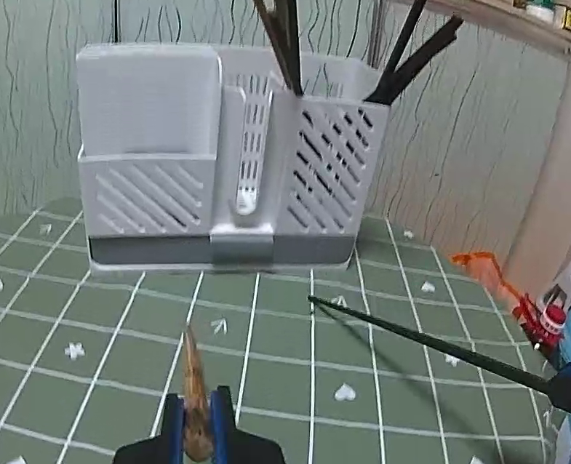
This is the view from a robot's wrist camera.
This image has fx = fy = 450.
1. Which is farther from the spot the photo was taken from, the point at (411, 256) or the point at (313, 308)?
The point at (411, 256).
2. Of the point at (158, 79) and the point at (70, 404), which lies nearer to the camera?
The point at (70, 404).
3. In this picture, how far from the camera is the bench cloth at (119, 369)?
10.9 inches.
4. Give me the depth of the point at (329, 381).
12.0 inches.
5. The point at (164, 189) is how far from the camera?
13.3 inches.
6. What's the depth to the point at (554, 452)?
11.0 inches.
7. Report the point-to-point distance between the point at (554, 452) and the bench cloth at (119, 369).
13.5 inches.
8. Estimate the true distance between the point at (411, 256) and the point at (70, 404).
14.6 inches.
